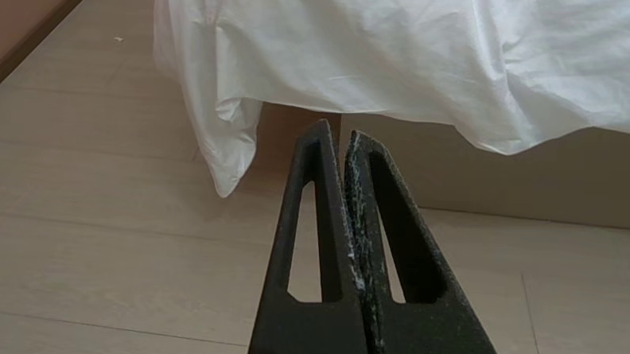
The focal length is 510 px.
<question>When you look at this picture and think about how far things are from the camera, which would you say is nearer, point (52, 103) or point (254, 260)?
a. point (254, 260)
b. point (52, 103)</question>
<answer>a</answer>
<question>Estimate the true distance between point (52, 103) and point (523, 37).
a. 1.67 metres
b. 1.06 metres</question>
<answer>b</answer>
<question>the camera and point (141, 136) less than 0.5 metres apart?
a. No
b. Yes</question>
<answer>a</answer>
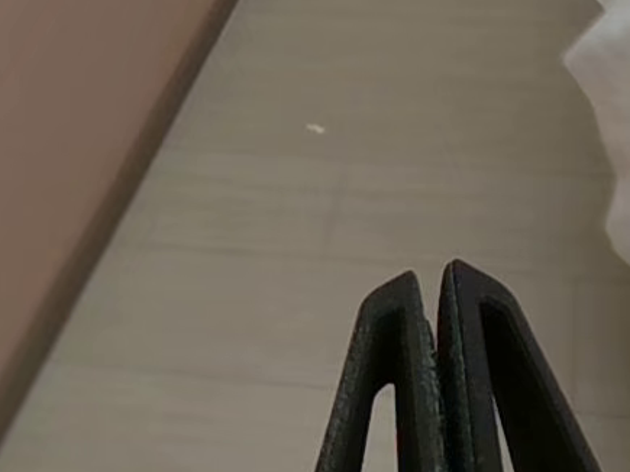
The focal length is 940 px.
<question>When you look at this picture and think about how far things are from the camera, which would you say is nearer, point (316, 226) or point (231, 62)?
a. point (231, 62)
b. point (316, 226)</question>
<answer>b</answer>
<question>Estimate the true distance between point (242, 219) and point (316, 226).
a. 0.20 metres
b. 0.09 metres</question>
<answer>b</answer>
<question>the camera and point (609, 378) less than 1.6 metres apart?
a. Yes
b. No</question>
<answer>a</answer>
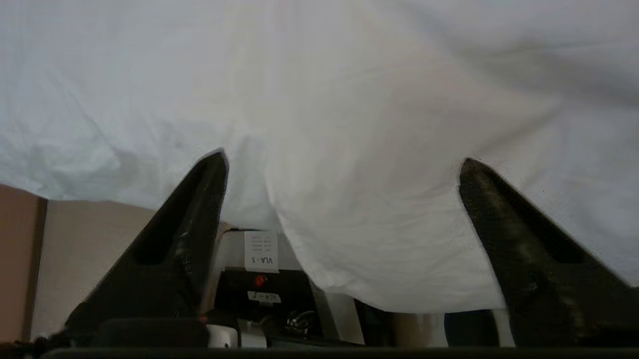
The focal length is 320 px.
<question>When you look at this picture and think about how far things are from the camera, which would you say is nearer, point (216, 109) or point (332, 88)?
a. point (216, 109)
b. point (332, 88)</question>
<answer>b</answer>
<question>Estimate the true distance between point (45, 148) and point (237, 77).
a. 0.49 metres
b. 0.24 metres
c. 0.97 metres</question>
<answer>a</answer>
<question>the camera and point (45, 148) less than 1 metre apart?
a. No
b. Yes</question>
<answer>b</answer>
